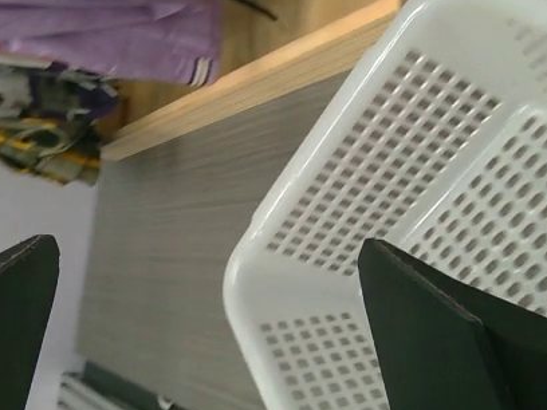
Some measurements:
(1) In a 1x2 grid whose cells are indexed by decreasing x, which cell contains the basket at (x=476, y=144), column 1 or column 0?
Solution: column 0
(2) With the camera held level facing south, which way from centre lies the basket at (x=476, y=144), east or west?
Solution: west
